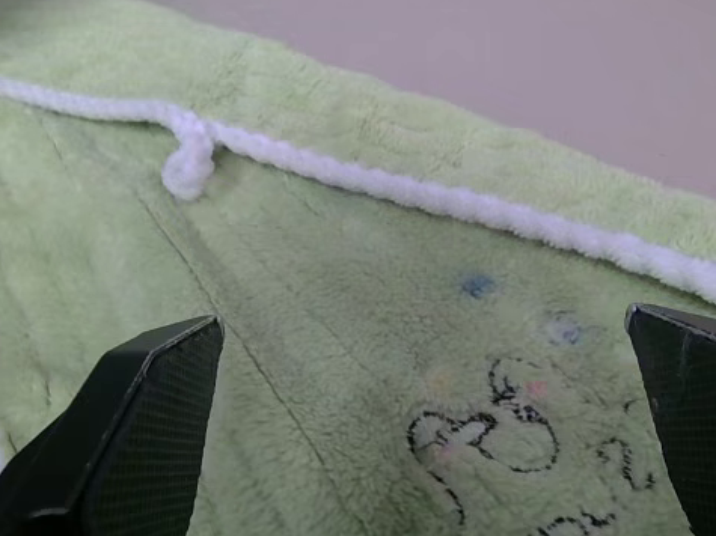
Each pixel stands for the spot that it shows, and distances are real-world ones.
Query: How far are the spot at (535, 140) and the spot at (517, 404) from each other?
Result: 10.0 centimetres.
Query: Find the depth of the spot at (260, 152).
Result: 21.1 centimetres.
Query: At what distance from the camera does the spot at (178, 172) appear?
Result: 20.6 centimetres.
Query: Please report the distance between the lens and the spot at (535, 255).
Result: 17.1 centimetres.
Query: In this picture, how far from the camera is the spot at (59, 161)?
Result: 23.1 centimetres.
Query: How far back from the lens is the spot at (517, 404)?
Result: 13.8 centimetres.
